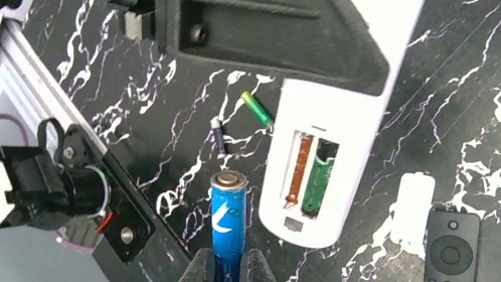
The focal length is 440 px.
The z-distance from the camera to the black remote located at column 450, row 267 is 13.8 in.
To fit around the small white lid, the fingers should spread 1.3 in.
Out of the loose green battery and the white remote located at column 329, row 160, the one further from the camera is the loose green battery.
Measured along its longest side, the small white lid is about 2.7 in.
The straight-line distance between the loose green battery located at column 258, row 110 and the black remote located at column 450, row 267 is 9.0 in.
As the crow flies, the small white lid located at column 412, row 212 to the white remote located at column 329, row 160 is 8.2 in.
